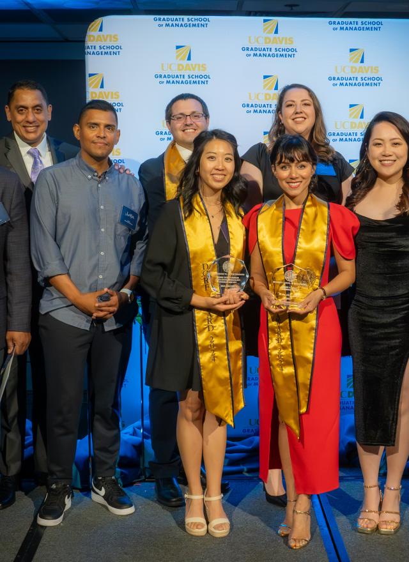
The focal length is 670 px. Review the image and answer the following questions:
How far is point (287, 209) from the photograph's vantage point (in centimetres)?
270

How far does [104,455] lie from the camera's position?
3055 mm

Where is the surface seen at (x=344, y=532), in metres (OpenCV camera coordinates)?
(0.58, 1.05, 2.79)

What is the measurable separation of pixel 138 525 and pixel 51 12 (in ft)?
16.6

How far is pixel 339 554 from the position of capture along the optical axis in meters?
2.62

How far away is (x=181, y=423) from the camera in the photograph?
9.18 ft

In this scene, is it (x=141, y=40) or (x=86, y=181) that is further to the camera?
(x=141, y=40)

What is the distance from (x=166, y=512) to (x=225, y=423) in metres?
0.59

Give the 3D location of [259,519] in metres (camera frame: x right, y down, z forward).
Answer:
(0.24, 1.05, 2.95)

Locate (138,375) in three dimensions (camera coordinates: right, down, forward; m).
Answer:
(-0.40, 0.58, 4.08)

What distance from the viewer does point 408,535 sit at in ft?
9.03

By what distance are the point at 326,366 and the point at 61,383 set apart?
1127 mm

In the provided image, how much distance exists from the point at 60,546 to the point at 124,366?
807mm

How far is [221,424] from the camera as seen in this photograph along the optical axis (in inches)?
109

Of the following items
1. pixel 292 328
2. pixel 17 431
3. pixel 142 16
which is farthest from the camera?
pixel 142 16

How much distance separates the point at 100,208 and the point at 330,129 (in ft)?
5.37

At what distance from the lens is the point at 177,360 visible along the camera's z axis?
8.90ft

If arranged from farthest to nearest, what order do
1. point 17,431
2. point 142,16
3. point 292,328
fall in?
point 142,16 → point 17,431 → point 292,328

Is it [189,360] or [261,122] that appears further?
[261,122]

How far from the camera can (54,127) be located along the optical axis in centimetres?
725

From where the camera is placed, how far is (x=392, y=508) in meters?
2.83

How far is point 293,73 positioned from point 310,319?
1799 mm
